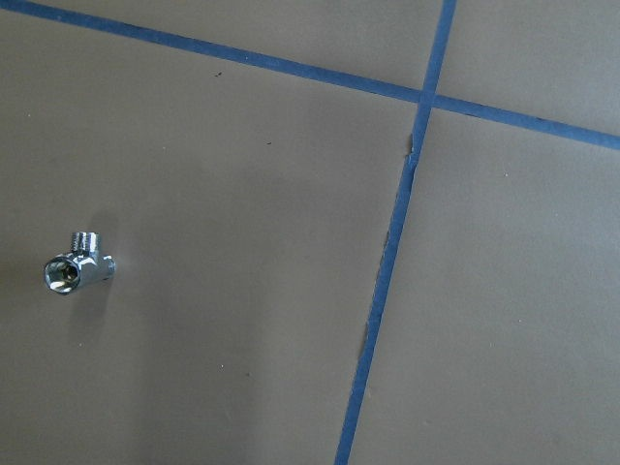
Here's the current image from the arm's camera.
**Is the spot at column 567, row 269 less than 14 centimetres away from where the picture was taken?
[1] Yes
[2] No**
2

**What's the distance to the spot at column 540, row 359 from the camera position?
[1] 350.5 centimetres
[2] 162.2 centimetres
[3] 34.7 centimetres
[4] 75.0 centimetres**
3

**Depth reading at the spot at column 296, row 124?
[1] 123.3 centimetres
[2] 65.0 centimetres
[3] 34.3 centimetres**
3

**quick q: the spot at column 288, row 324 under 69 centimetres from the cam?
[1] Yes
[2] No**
1

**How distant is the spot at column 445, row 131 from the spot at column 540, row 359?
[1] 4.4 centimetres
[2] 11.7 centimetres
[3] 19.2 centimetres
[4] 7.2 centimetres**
3

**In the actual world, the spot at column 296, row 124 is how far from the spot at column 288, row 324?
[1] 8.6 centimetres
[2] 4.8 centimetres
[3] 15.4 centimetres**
3

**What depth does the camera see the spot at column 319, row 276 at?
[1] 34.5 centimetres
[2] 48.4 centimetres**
1

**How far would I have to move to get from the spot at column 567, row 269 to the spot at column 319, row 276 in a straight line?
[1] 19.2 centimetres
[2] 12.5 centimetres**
1

